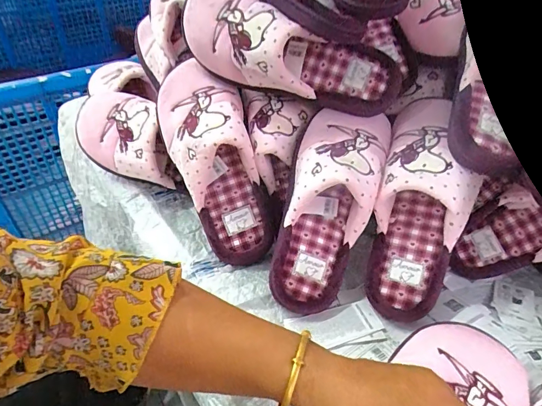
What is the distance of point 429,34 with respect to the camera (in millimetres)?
455

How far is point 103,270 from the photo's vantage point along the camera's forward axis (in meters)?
0.271

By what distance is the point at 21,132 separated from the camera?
742 millimetres

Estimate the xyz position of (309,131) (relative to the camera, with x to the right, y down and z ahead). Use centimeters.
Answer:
(4.3, -8.0, 43.7)

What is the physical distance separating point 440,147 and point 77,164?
0.513m

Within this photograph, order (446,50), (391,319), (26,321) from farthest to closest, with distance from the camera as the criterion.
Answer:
(446,50)
(391,319)
(26,321)

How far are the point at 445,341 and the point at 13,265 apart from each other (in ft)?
1.103

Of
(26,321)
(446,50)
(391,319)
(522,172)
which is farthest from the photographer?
(446,50)

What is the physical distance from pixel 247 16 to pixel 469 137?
0.250 m

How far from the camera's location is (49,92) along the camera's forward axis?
72.7cm

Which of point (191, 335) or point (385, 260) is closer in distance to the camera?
point (191, 335)

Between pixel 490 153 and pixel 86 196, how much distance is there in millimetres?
549

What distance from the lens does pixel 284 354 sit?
0.263 metres

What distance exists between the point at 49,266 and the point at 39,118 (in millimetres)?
615

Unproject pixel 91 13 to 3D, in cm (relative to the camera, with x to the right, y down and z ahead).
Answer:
(-60.6, -64.1, 132.0)

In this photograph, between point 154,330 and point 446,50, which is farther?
point 446,50

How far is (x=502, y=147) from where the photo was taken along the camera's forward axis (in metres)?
0.369

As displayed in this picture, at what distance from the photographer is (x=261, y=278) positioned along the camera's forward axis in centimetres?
43.3

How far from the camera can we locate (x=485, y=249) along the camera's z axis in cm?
45.8

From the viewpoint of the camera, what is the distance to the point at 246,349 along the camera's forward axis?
26.3cm

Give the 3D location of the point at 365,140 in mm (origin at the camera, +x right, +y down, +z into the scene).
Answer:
(100, -66, 413)

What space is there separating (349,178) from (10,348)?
290mm
